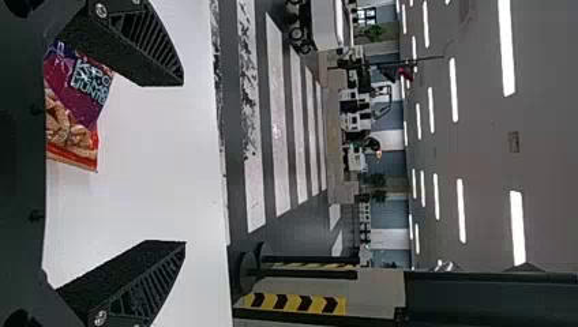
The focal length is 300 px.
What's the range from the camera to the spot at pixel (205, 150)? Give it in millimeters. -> 559 millimeters
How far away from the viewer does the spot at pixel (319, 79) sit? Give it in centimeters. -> 629.9 centimeters
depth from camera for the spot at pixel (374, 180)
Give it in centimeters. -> 1079.4 centimeters
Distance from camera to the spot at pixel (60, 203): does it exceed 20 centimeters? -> yes
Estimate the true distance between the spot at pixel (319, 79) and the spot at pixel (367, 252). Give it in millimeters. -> 7131 millimeters
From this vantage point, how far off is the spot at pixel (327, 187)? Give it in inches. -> 261.3 inches
